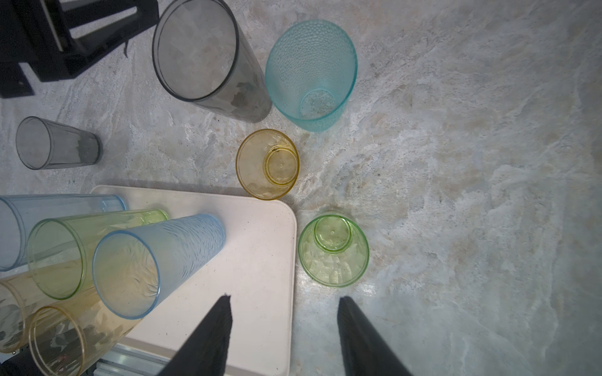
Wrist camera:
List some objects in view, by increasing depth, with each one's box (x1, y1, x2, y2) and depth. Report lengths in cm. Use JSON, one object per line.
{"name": "green plastic cup", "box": [26, 209, 169, 300], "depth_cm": 25.3}
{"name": "blue plastic cup", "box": [92, 214, 225, 319], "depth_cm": 25.4}
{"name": "amber plastic cup", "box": [29, 287, 140, 376], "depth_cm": 26.0}
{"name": "white tray", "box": [92, 185, 297, 376], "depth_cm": 33.0}

